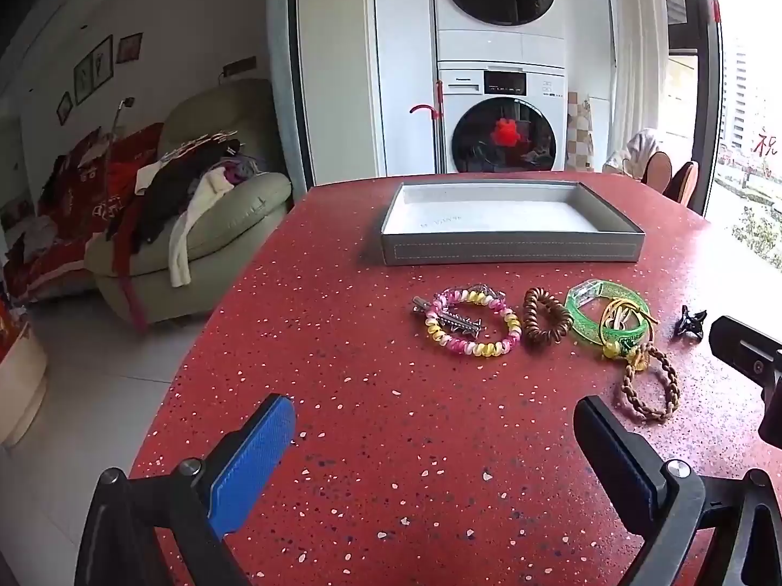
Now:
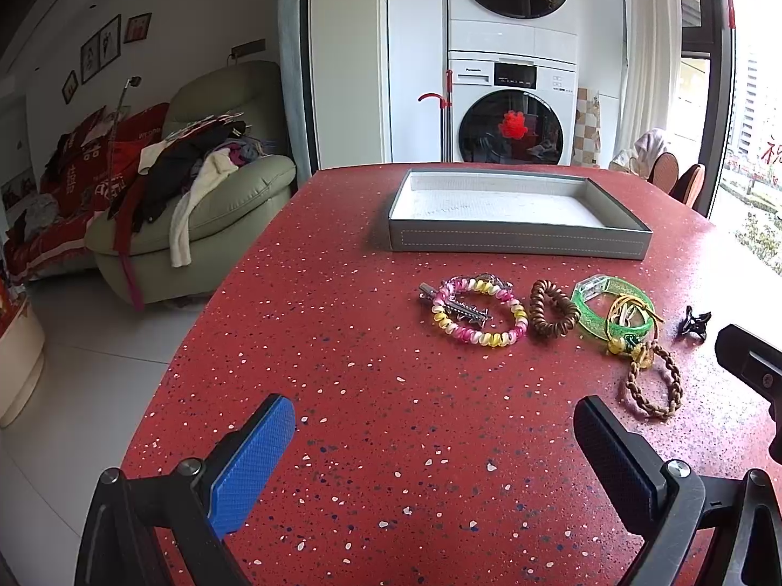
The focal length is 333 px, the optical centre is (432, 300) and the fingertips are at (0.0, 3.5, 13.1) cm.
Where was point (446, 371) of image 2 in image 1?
[441, 383]
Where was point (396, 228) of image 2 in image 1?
[389, 242]
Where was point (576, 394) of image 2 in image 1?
[572, 400]
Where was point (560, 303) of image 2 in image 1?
[553, 310]
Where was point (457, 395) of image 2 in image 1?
[451, 406]
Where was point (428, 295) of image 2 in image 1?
[421, 308]
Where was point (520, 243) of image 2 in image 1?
[513, 252]
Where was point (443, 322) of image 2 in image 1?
[437, 334]
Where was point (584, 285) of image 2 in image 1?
[577, 291]
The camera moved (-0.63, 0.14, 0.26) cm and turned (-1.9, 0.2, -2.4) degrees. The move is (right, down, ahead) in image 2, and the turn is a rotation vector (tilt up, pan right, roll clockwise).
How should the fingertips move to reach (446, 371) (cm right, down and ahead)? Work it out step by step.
Same point in image 1: (441, 383)
Lens distortion: small
Corrected for the turn = (441, 383) rotated by (1.9, -0.2, 2.4) degrees = (437, 372)
Disparity in x = 437 - 446 = -9 px, too small to triangulate
Estimated depth ≈ 20.9 cm
Right of the camera = (x - centre x) · depth / focal length = (446 - 432) · 20.9 / 333 = 0.9 cm
Down from the camera = (y - centre y) · depth / focal length = (371 - 300) · 20.9 / 333 = 4.5 cm
Offset = (right, down, depth) - fingertips = (0.9, 4.5, 20.9) - (0.0, 3.5, 13.1) = (0.9, 1.0, 7.8) cm
Between the fingers? no
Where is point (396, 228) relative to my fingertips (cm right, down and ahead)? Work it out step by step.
Same point in image 1: (389, 242)
Lens distortion: small
Corrected for the turn = (389, 242) rotated by (1.9, -0.2, 2.4) degrees = (390, 229)
Disparity in x = 390 - 396 = -6 px, too small to triangulate
Estimated depth ≈ 31.7 cm
Right of the camera ≈ -3.5 cm
Down from the camera ≈ -7.0 cm
Offset = (right, down, depth) - fingertips = (-3.5, -7.0, 31.7) - (0.0, 3.5, 13.1) = (-3.5, -10.5, 18.6) cm
Between the fingers? no
